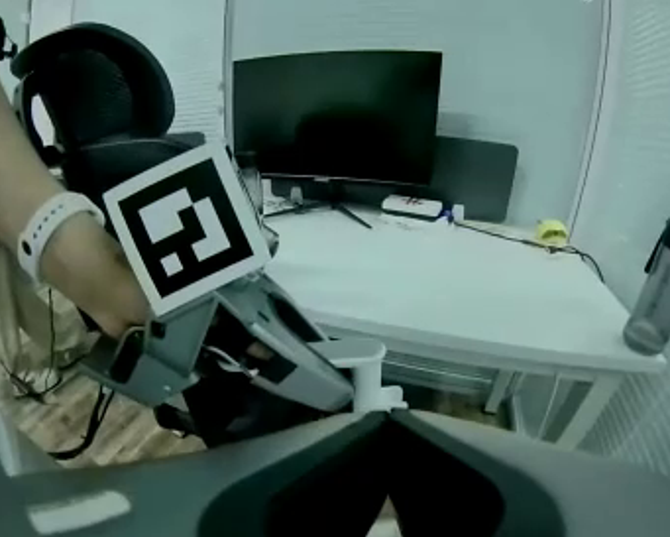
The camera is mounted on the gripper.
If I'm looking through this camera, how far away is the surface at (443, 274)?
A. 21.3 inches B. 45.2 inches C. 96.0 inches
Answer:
A
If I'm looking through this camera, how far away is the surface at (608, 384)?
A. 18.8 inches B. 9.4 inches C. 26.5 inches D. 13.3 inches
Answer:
D
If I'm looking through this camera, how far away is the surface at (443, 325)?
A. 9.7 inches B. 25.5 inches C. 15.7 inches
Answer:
C
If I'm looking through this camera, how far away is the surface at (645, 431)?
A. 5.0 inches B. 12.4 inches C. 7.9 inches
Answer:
B
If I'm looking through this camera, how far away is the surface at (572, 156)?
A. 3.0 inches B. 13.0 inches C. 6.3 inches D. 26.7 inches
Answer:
D
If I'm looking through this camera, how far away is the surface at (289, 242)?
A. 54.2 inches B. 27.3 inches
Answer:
B
